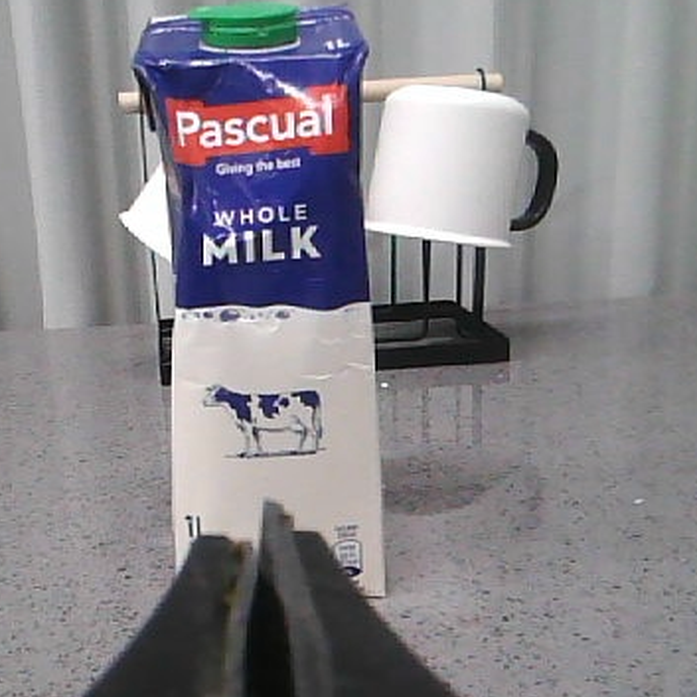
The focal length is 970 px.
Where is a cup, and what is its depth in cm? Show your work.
Pixel: (453, 145)
Endpoints: (454, 241), (476, 91)
Apparent span = sqrt((476 - 454)^2 + (241 - 91)^2) = 152 px
Physical span: about 8.6 cm
Distance = focal length * physical span / apparent span = 970 * 8.6 / 152 = 54.9 cm
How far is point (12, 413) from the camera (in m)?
0.580
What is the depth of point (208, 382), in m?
0.315
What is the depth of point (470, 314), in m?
0.703
